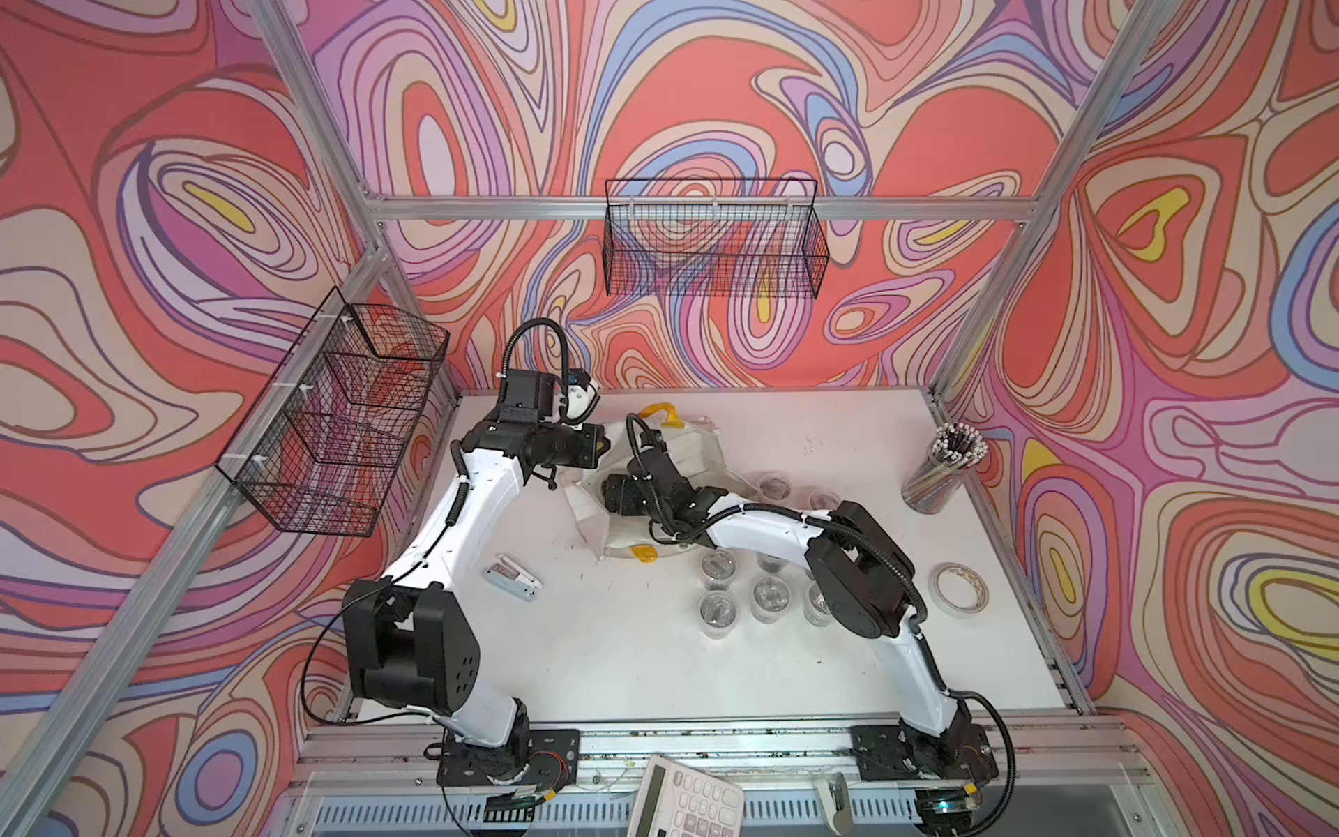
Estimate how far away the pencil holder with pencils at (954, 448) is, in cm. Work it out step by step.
Actual size ≈ 8.6 cm
Edges: (935, 430), (972, 466)
Apparent size = sqrt((972 - 935)^2 + (466 - 430)^2) = 52 px
Focal length ≈ 510 px
Distance from the camera = focal length * actual size / apparent size = 510 * 8.6 / 52 = 84.3 cm
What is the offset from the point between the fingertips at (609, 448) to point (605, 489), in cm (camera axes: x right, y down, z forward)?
-0.8, 6.9, 1.1
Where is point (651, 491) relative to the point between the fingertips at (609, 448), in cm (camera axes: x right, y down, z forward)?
7.4, 6.1, -11.3
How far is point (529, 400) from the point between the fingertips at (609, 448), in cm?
22.3
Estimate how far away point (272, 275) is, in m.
0.713
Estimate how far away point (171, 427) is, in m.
0.569
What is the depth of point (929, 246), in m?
0.990
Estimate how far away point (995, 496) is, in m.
1.075
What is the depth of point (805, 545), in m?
0.565
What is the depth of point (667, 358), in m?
1.196
